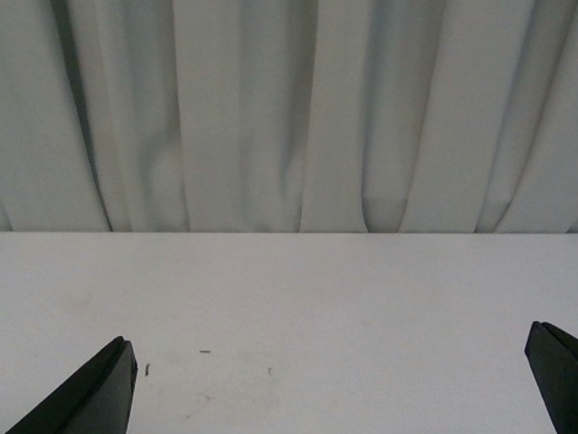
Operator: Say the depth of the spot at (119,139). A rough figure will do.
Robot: 54 centimetres
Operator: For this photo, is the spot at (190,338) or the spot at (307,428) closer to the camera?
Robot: the spot at (307,428)
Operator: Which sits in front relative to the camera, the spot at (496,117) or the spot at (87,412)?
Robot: the spot at (87,412)
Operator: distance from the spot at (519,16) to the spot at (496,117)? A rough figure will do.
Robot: 10 centimetres
